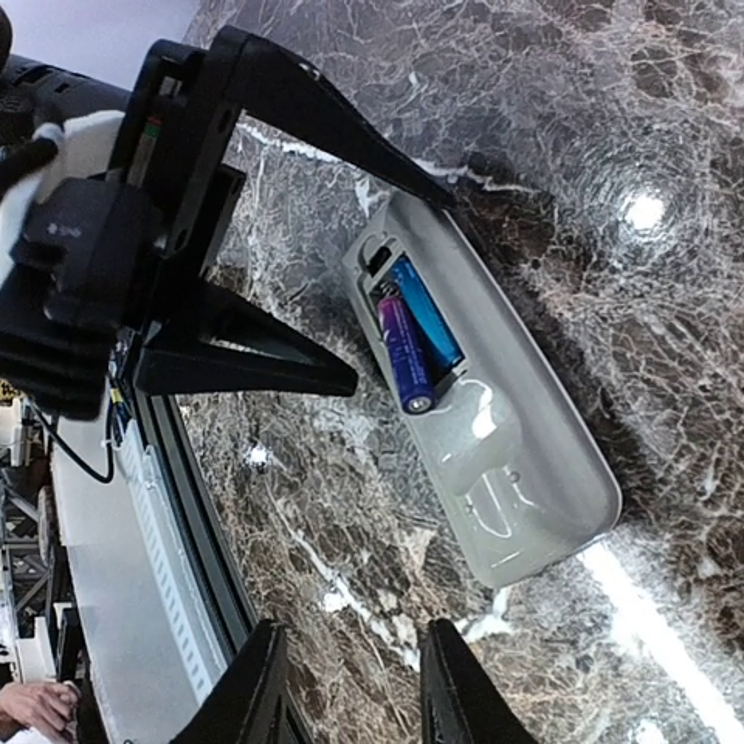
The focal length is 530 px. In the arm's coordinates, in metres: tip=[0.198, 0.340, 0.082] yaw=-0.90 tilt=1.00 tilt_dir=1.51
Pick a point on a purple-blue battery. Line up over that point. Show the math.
Purple-blue battery: pixel (416, 391)
Where the gripper would land: (517, 587)
Error right in the image: about -0.026 m
Error up in the image: about 0.055 m
Image right, in the arm's axes = (cos(yaw), sin(yaw)) = (cos(-0.90), sin(-0.90)) = (0.622, -0.783)
Image up, in the arm's axes = (-sin(yaw), cos(yaw)) = (0.783, 0.622)
Move = error right * image right + error up * image up = -0.026 * (0.622, -0.783) + 0.055 * (0.783, 0.622) = (0.027, 0.055) m
Target = tip + move = (0.198, 0.340) + (0.027, 0.055) = (0.225, 0.395) m
Length of the move = sqrt(0.027^2 + 0.055^2) = 0.061 m
Already lined up (within 0.02 m)? 0.061 >= 0.02, so no
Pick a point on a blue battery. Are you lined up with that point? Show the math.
Blue battery: pixel (439, 340)
Where the gripper would land: (517, 587)
Error right in the image: about -0.023 m
Error up in the image: about 0.069 m
Image right, in the arm's axes = (cos(yaw), sin(yaw)) = (cos(-0.90), sin(-0.90)) = (0.622, -0.783)
Image up, in the arm's axes = (-sin(yaw), cos(yaw)) = (0.783, 0.622)
Move = error right * image right + error up * image up = -0.023 * (0.622, -0.783) + 0.069 * (0.783, 0.622) = (0.040, 0.061) m
Target = tip + move = (0.198, 0.340) + (0.040, 0.061) = (0.238, 0.401) m
Length of the move = sqrt(0.040^2 + 0.061^2) = 0.073 m
Lined up (within 0.02 m)? 0.073 >= 0.02, so no
